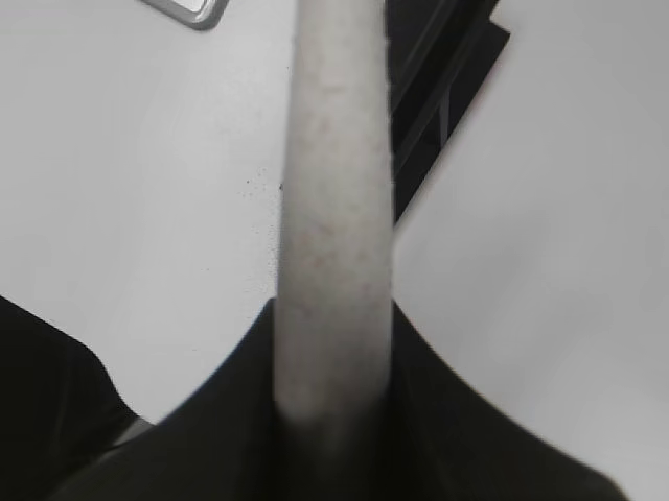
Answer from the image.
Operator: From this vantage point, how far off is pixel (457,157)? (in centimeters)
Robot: 33.2 centimeters.
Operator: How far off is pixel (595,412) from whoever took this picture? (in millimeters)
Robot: 356 millimeters.
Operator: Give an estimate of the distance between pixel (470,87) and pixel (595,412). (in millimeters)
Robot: 237 millimeters.
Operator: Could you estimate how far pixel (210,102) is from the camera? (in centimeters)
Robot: 33.0 centimeters.
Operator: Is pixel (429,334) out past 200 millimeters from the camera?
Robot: Yes.
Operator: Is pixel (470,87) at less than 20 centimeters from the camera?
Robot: No.
